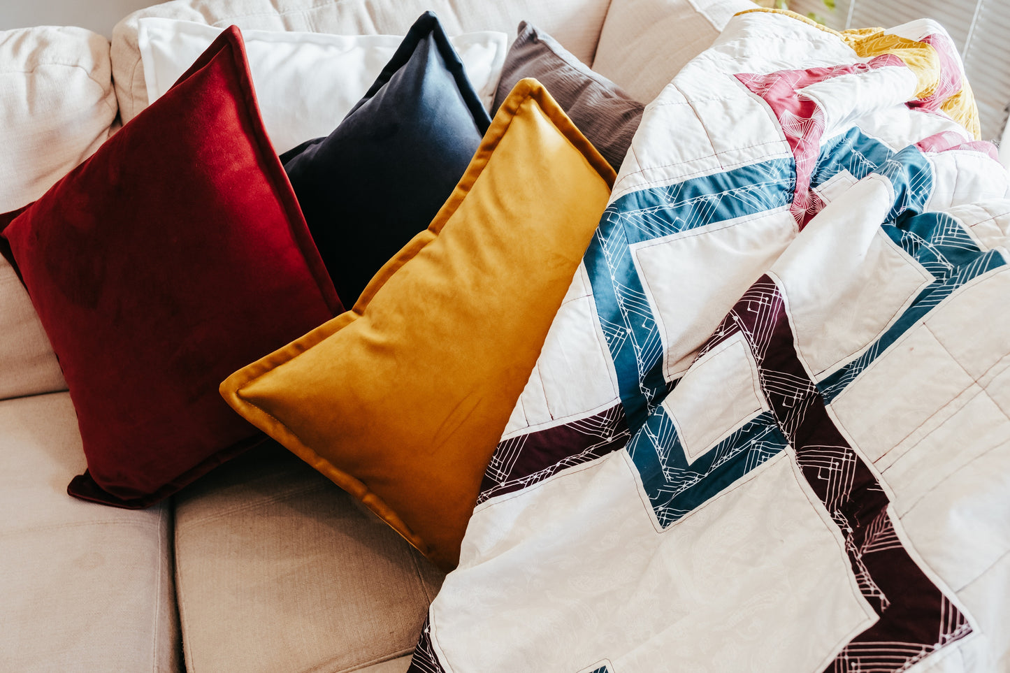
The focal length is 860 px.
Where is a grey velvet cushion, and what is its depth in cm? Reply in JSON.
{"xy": [573, 92], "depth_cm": 110.2}
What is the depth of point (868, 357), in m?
0.779
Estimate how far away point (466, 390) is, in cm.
83.2
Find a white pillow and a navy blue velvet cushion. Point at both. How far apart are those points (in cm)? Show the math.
White pillow: at (304, 69), depth ≈ 121.1 cm
Navy blue velvet cushion: at (390, 158), depth ≈ 96.3 cm
Offset across the image ≈ 23.4 cm
Depth offset = 121.1 - 96.3 = 24.8 cm
Total distance = √(offset across the image² + depth offset²) = √(23.4² + 24.8²) = 34.1 cm
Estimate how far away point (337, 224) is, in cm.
99.1
